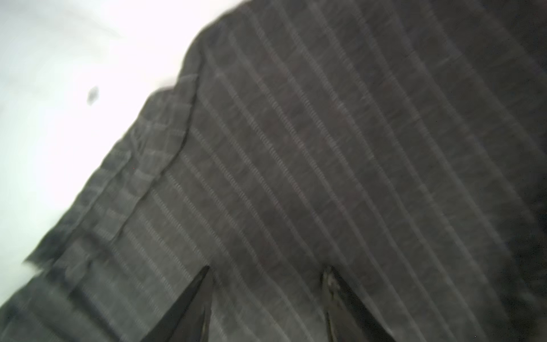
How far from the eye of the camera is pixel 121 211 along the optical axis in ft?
0.314

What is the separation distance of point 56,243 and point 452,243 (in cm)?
19.7

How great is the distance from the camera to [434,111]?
0.278 ft

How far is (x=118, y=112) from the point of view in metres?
0.093

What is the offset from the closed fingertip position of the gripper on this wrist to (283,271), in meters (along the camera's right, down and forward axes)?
(0.008, -0.003, 0.001)

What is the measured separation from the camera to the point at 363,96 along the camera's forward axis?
86mm

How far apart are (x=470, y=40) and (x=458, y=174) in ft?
0.175

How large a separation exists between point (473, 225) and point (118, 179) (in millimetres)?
171

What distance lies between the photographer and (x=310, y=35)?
3.33 inches

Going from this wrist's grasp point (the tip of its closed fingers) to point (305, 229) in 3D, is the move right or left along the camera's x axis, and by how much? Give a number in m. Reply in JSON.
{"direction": "right", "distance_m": 0.018}

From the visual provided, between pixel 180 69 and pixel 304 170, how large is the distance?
0.238ft

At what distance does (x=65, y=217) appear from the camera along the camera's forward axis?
0.098 meters

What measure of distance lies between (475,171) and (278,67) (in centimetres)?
9.9

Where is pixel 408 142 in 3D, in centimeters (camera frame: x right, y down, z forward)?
(6.3, -1.1, 8.7)

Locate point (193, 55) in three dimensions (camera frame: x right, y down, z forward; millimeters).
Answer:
(-35, -49, 88)

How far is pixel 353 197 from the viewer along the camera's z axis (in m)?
0.091

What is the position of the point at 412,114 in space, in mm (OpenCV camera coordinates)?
(64, -23, 85)

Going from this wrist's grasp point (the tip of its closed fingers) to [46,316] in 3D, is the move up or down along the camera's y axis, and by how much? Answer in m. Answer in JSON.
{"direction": "down", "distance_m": 0.021}

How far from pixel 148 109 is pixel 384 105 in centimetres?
10.9

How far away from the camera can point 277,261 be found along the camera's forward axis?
95 millimetres

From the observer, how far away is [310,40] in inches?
3.34

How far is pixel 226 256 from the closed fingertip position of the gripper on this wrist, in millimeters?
23
